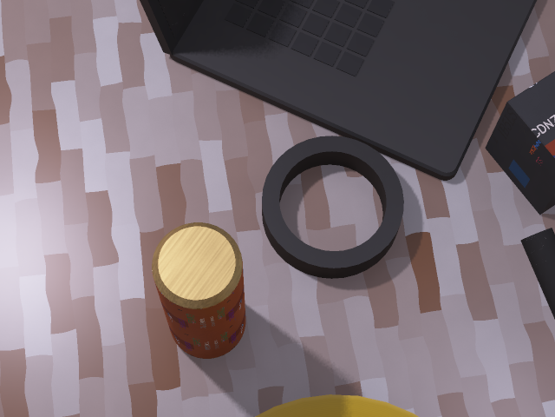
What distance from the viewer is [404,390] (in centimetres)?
71.7

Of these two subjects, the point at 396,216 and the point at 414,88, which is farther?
the point at 414,88

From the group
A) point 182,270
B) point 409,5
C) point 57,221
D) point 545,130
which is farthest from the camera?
point 409,5

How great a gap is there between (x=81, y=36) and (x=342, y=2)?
0.205 metres

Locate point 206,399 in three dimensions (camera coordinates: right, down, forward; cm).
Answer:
(-4.8, 13.0, 71.3)

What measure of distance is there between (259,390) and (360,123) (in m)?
0.210

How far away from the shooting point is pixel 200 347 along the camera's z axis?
688 mm

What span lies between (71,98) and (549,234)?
0.366 m

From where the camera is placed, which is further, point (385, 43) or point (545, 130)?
point (385, 43)

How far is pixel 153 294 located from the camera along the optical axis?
739 mm

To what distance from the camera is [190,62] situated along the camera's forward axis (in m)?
0.795

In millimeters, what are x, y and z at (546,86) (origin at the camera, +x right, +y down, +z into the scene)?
(184, -83, 716)

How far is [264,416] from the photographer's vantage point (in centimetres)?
68.7

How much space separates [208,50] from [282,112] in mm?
74

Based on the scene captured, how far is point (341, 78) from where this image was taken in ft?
2.593

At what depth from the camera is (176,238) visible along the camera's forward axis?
24.13 inches

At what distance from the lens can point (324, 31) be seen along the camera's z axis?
805 mm

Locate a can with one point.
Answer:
(201, 288)
